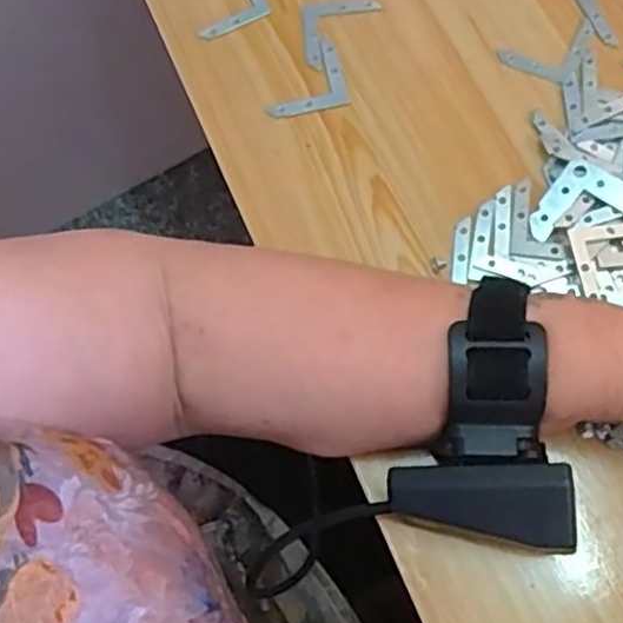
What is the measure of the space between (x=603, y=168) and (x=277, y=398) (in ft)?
0.635

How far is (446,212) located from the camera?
1.178 ft

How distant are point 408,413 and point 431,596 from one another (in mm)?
80

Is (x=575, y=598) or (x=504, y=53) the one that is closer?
(x=575, y=598)

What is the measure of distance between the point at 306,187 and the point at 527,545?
0.652 feet

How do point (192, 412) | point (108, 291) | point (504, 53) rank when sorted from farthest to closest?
point (504, 53), point (192, 412), point (108, 291)

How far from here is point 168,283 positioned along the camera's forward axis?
0.977 feet

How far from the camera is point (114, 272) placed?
0.934ft

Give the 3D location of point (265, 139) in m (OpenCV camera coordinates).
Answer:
(-0.023, -0.089, 0.389)

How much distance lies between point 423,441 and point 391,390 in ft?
0.098

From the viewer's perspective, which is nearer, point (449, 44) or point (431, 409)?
point (431, 409)

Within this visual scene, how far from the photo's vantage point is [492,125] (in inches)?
14.71

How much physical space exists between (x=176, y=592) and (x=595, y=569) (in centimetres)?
17.5

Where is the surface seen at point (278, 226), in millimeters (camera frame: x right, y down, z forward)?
(-16, -42, 369)

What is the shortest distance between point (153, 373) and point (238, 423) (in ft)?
0.131

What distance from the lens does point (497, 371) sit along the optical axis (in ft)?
0.866

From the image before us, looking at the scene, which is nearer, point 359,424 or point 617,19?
point 359,424

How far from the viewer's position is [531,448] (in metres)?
0.281

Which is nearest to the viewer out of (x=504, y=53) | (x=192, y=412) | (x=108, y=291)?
(x=108, y=291)

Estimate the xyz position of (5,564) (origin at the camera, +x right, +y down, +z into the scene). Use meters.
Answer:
(-0.072, 0.060, 0.187)

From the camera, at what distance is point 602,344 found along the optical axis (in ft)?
0.851

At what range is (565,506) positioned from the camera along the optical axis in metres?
0.265

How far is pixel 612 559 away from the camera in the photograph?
29.7 cm
